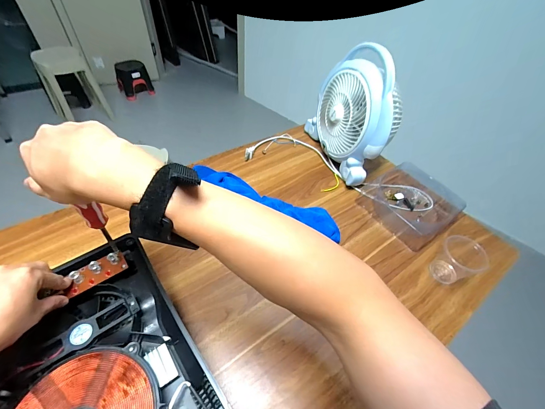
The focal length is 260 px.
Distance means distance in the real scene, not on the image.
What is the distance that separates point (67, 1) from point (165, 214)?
2.704 meters

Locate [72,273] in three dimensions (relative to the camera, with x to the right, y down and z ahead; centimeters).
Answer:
(-28.7, 9.9, 37.3)

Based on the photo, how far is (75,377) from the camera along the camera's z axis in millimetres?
303

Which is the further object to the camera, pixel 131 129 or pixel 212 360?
pixel 131 129

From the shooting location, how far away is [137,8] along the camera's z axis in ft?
7.060

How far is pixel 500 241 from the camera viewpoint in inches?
21.25

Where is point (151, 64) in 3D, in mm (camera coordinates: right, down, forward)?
(-1118, -1292, 2405)

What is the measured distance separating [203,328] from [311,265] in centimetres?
27.6

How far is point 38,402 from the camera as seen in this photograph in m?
0.286

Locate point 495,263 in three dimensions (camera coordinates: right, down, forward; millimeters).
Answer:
(453, 120, 528)

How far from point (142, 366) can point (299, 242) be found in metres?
0.265

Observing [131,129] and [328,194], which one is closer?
[328,194]

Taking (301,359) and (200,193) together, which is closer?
(200,193)

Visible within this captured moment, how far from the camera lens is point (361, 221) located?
22.04 inches

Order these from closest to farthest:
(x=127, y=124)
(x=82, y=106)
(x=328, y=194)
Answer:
(x=328, y=194) < (x=82, y=106) < (x=127, y=124)

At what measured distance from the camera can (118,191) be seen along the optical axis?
20.1cm

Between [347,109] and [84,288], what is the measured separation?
0.590 metres

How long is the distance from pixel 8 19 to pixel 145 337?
2.694 metres

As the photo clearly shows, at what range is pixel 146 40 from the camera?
2.298m

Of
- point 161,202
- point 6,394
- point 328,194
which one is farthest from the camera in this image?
point 328,194

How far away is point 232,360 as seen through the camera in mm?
370

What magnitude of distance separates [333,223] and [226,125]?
2.428 meters

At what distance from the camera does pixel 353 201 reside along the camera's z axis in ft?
1.978
